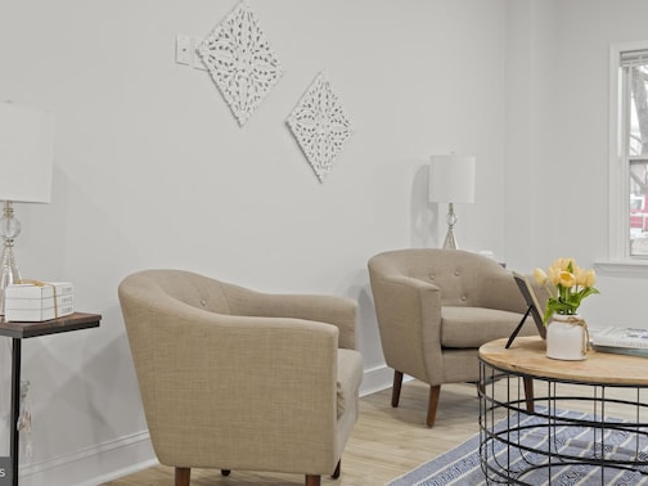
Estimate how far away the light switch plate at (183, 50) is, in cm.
320.1
